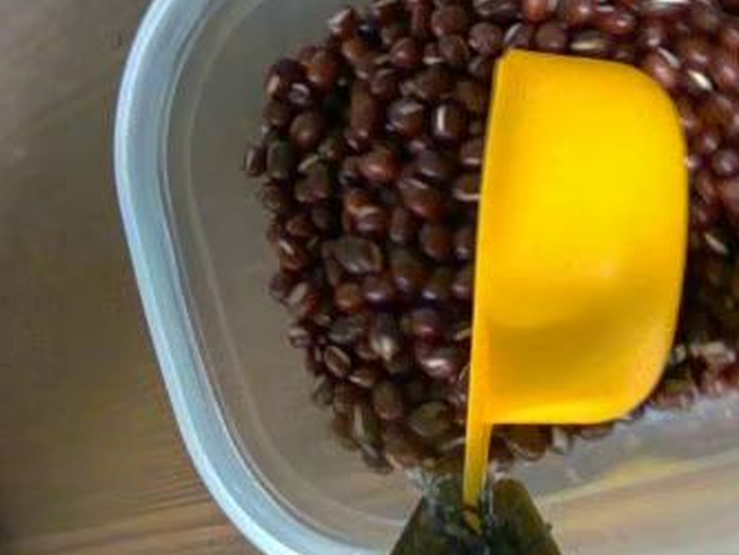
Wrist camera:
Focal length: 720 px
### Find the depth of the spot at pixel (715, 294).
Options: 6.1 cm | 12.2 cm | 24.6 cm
12.2 cm

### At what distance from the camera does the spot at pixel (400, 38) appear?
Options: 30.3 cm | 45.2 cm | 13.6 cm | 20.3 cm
13.6 cm

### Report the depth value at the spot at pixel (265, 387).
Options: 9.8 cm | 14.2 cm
14.2 cm

